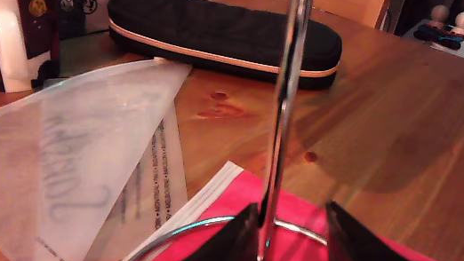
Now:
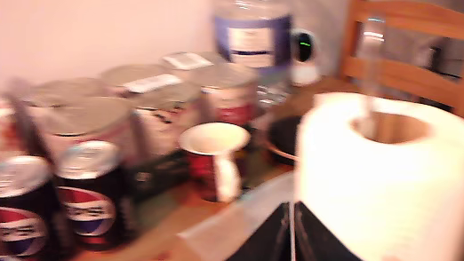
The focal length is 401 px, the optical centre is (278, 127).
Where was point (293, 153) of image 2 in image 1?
[146, 31]
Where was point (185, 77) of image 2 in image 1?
out of view
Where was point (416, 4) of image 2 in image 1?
out of view
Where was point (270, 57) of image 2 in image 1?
out of view
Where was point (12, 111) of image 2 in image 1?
out of view
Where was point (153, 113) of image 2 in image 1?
out of view
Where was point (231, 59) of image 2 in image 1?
out of view
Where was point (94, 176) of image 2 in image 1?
out of view
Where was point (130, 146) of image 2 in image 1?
out of view
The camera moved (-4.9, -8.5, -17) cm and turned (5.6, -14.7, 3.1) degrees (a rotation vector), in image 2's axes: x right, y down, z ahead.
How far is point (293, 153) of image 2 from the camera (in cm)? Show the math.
In image 1: (146, 31)
Lens distortion: small
Corrected for the turn = (146, 31) rotated by (-5.6, 14.7, -3.1) degrees = (251, 80)
Shift in y = 80 - 153 = -73 px
Pixels from centre = 80 - 127 = -47 px
Depth = (focal length * move down - pixels from centre * move ahead) / shift = (401 * (-8.5) - (-47) * (-17)) / (-73) = (-3408.5 - 799) / (-73) = -4207.5 / (-73) = 57.6 cm
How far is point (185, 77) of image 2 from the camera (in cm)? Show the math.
In image 1: out of view, so can't triangulate
Estimated depth ≈ 61.2 cm
